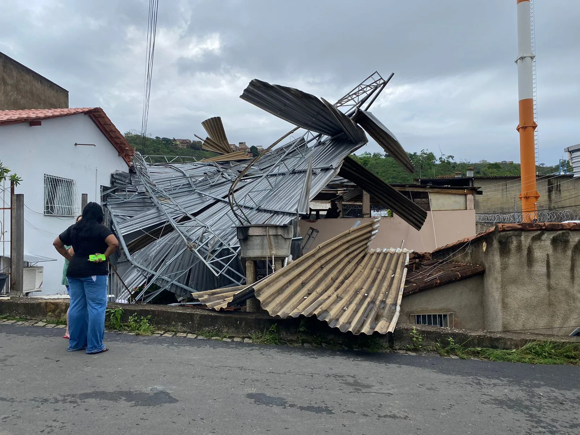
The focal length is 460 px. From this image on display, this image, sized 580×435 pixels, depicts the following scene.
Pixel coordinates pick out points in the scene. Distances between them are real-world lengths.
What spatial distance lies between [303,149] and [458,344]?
7.68 meters

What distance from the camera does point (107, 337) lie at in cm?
516

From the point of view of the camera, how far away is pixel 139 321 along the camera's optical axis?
18.6ft

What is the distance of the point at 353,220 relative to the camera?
597 inches

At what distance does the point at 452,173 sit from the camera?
1433 inches

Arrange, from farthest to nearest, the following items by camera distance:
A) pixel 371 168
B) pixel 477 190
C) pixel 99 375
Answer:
pixel 371 168 → pixel 477 190 → pixel 99 375

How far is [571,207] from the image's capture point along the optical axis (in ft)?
91.2

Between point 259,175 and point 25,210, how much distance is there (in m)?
5.63

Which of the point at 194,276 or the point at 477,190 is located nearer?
the point at 194,276

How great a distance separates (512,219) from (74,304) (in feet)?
81.6

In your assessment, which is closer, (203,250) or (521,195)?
(203,250)

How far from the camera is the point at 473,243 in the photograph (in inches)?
312

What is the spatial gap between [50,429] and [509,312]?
617 centimetres

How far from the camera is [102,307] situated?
4.52 metres

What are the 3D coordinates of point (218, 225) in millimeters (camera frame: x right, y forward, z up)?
(-1496, 9586, -163)

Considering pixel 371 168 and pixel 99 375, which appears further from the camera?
pixel 371 168

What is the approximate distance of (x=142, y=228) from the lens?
1006 centimetres

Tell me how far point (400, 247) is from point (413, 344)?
10413mm

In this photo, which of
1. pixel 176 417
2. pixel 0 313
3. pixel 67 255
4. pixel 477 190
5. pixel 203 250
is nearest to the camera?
pixel 176 417

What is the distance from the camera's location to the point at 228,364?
4383 millimetres

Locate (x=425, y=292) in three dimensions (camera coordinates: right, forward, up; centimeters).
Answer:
(229, 777, -127)

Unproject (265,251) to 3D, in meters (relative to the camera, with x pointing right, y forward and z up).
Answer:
(-0.35, 6.54, -0.49)

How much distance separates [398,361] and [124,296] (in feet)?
19.4
